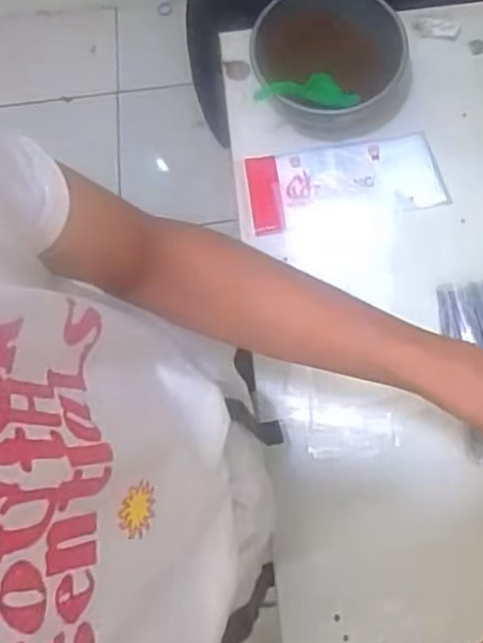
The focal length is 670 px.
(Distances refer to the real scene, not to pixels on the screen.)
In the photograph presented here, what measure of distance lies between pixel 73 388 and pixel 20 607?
98 mm

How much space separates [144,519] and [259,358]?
405mm

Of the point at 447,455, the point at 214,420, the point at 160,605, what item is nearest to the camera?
the point at 160,605

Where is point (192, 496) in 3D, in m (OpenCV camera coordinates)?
(-0.027, 0.104, 0.458)

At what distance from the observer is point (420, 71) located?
857 millimetres

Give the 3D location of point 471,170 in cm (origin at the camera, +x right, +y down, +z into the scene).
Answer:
(30.6, -19.9, 83.6)

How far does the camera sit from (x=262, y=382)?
31.71 inches

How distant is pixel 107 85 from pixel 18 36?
26.8 cm

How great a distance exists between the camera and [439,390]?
443 millimetres

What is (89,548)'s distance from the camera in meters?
0.376

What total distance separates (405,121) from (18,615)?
0.715 meters

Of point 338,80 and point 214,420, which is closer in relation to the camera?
point 214,420

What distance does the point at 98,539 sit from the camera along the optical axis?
383 mm

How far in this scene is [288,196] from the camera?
83.9 cm

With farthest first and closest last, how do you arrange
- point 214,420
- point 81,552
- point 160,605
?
point 214,420
point 160,605
point 81,552

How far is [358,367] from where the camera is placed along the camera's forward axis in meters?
0.457

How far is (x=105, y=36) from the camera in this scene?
1.710 metres

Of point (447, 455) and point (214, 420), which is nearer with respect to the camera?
point (214, 420)

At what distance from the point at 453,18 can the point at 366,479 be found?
0.628 meters

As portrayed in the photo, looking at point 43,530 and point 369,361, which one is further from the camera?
point 369,361

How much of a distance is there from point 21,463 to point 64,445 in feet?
0.107

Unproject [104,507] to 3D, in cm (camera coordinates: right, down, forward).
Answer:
(-6.8, 9.2, 38.9)

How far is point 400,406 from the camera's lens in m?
0.773
